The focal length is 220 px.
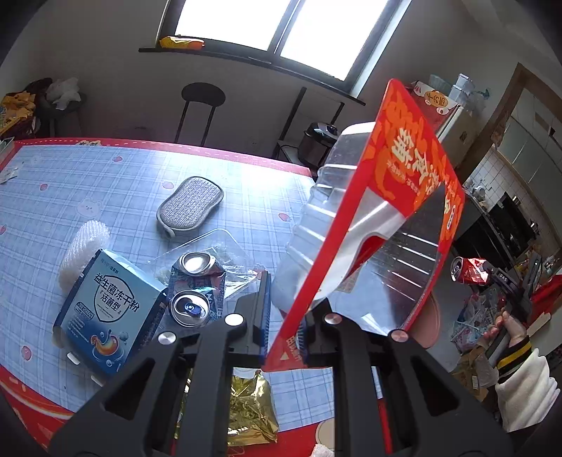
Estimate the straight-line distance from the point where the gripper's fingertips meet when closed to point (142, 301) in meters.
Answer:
0.187

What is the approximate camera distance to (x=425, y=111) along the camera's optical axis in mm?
1145

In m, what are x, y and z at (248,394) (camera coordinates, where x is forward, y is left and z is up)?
(0.208, 0.042, -0.211)

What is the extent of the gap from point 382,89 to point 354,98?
27.9cm

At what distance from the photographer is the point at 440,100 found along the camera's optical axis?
1.012 metres

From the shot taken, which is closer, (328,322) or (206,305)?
(328,322)

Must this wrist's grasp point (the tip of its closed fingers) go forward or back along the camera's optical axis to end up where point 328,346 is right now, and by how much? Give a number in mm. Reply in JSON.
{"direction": "back", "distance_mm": 62}

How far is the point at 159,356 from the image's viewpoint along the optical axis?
0.052 metres

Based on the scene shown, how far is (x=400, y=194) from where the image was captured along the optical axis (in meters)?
0.081

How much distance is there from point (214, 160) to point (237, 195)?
0.142 m

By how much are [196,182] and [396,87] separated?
0.425 m

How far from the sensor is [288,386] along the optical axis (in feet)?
0.820

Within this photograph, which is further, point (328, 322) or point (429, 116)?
point (429, 116)

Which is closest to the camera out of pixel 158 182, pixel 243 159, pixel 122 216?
pixel 122 216

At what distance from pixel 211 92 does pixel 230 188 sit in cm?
76.2

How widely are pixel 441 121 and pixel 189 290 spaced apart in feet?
5.378

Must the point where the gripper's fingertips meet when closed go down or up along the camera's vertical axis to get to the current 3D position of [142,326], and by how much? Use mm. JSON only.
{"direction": "down", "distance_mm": 79}

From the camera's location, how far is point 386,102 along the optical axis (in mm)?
68

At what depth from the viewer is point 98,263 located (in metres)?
0.207

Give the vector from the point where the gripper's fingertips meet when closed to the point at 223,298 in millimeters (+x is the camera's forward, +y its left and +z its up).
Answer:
(163, 83, -70)

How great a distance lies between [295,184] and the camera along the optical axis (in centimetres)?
58.7

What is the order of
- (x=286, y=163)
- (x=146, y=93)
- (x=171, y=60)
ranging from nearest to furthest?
1. (x=286, y=163)
2. (x=171, y=60)
3. (x=146, y=93)

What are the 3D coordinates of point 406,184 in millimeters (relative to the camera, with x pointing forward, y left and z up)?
(82, -54, 18)

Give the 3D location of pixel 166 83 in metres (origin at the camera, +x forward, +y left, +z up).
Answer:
(0.904, 0.654, 0.803)

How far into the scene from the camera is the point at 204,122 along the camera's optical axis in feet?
3.910

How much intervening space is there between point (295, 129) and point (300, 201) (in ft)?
3.651

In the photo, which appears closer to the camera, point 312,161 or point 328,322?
point 328,322
